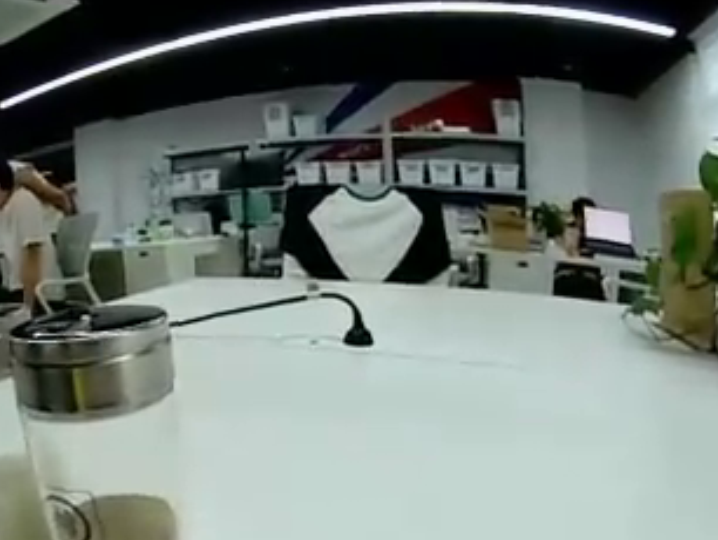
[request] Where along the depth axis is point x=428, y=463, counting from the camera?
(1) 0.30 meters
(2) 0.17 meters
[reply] 1
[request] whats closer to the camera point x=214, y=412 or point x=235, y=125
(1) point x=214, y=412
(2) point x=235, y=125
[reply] 1
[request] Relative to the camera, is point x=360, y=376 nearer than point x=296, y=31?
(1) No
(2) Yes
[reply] 2
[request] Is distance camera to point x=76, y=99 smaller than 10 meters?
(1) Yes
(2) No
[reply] 1
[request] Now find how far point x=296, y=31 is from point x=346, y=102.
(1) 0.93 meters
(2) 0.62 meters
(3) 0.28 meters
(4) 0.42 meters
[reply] 1
